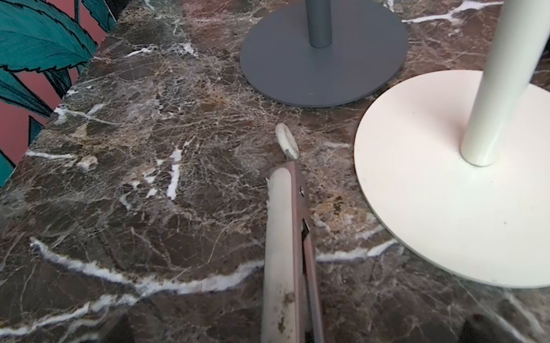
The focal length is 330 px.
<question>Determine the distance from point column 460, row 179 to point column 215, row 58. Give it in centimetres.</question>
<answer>21.4 cm</answer>
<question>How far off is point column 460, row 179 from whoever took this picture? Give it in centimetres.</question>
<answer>18.3 cm</answer>
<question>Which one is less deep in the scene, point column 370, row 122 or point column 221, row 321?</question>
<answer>point column 221, row 321</answer>
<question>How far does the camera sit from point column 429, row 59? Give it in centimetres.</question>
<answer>24.5 cm</answer>
